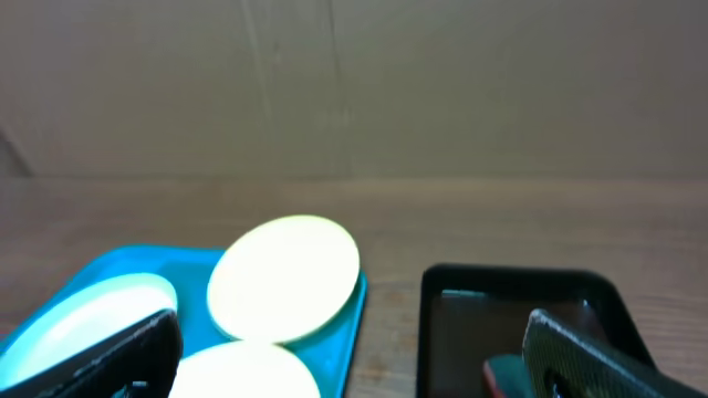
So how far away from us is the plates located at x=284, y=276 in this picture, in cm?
44.9 centimeters
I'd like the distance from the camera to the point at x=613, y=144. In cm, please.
54.4 centimeters
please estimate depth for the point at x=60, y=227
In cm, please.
65.0 centimeters
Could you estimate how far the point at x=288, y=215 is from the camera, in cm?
59.1 centimeters
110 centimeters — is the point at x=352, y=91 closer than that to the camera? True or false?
true
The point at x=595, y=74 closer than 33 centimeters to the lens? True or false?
false
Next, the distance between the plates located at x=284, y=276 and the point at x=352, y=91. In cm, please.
31.7 centimeters
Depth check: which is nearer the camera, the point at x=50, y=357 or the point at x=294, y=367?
the point at x=294, y=367
